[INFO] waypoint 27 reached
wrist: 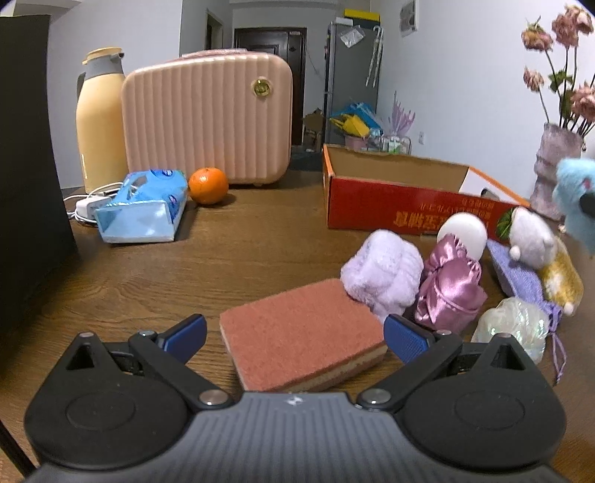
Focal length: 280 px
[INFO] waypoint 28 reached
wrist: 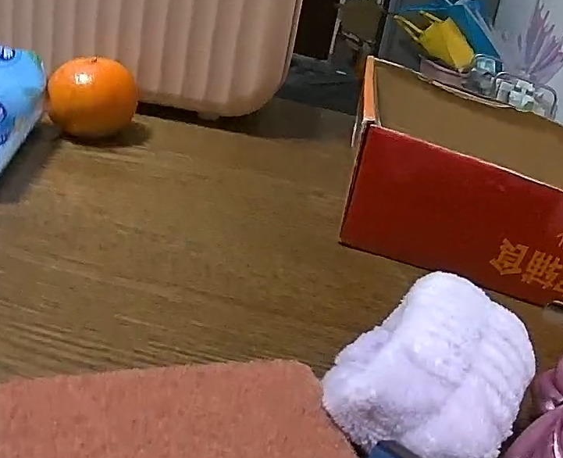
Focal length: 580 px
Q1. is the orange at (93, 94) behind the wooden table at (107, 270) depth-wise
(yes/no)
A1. yes

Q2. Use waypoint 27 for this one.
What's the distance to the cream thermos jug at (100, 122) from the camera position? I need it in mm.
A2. 390

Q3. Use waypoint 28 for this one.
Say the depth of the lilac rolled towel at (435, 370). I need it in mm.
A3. 157

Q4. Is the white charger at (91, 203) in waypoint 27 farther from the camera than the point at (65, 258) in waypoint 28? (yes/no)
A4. yes

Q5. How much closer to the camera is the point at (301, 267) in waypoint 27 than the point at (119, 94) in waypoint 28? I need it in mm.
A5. 88

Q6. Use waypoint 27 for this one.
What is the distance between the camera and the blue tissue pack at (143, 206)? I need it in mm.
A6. 283

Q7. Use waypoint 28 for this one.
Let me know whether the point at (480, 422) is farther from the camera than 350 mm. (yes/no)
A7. no

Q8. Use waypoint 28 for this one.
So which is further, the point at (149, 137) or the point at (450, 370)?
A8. point at (149, 137)

